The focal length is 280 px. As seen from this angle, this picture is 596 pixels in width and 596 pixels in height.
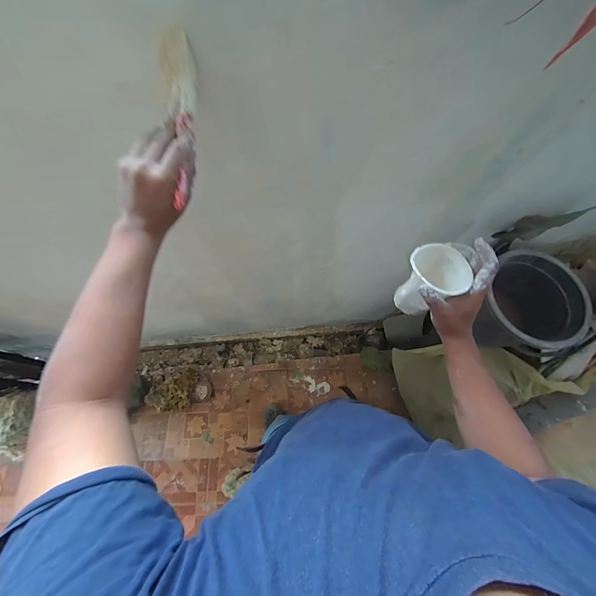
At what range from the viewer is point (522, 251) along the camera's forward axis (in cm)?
85.4

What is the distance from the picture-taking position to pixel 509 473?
9.89 inches

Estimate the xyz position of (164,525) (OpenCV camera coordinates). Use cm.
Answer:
(-10.2, 17.3, 21.6)

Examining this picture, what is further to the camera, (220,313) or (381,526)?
(220,313)

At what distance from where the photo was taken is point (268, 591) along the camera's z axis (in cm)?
15.2

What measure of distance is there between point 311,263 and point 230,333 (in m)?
0.908

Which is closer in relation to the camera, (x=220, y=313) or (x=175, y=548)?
(x=175, y=548)

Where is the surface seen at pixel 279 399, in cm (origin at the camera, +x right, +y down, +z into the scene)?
(-9.5, 52.6, 146.6)

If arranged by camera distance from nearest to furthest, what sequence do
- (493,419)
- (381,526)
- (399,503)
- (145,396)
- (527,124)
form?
(381,526)
(399,503)
(493,419)
(527,124)
(145,396)

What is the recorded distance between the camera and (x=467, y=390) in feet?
1.377

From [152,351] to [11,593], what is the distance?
5.855 feet

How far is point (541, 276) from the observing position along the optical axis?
888 mm

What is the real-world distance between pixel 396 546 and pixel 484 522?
6.9 cm

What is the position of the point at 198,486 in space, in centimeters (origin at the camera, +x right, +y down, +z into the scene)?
(-46.7, 88.4, 133.0)

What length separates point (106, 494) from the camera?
210 millimetres

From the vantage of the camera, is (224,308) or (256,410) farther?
(256,410)

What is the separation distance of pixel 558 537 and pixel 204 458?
4.836ft

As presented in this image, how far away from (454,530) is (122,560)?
0.208 meters

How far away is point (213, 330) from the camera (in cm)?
159.9

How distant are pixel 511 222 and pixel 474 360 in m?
0.585

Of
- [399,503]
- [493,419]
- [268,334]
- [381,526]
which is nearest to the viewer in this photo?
[381,526]

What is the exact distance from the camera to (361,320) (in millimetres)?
1643

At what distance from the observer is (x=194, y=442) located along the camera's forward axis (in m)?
1.394
